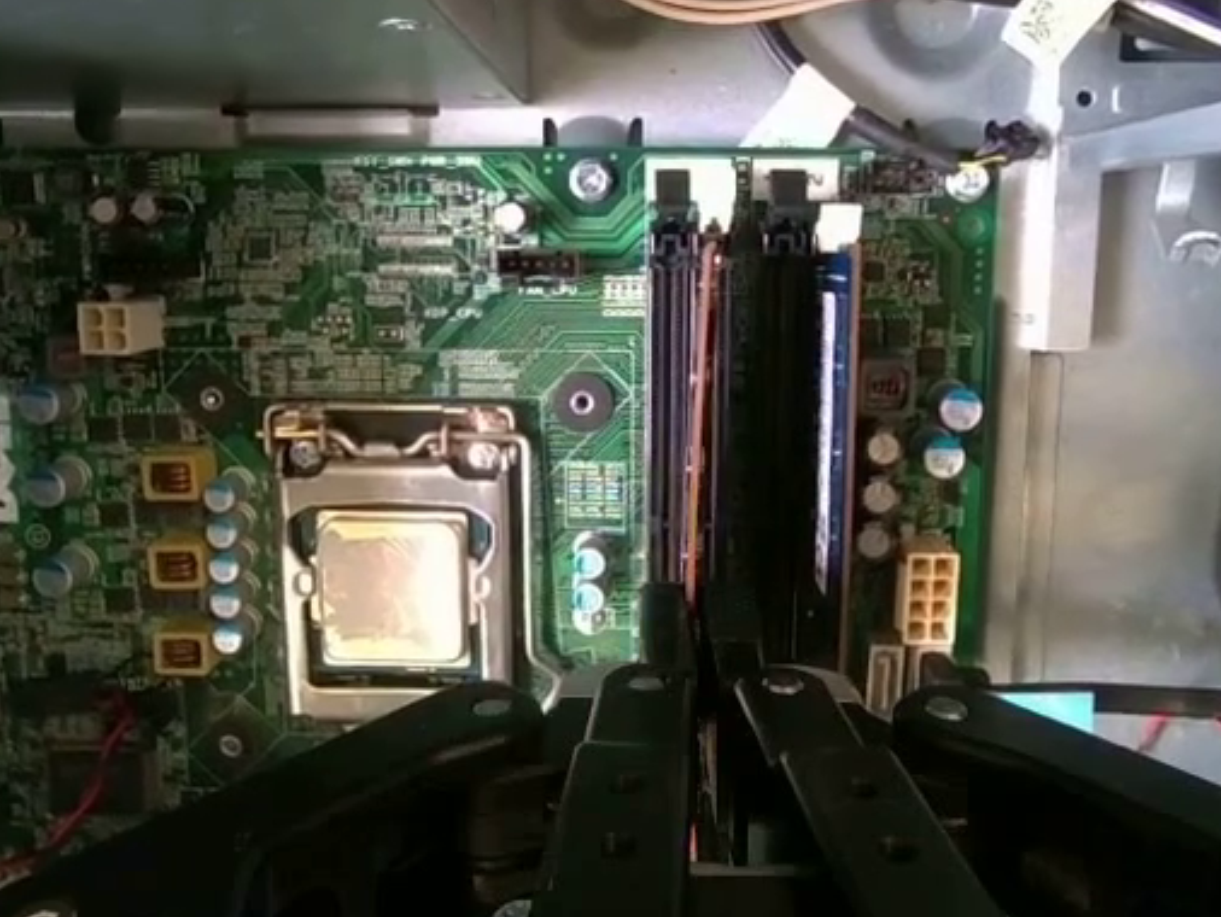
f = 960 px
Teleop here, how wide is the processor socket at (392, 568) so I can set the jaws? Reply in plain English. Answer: 3.0 cm
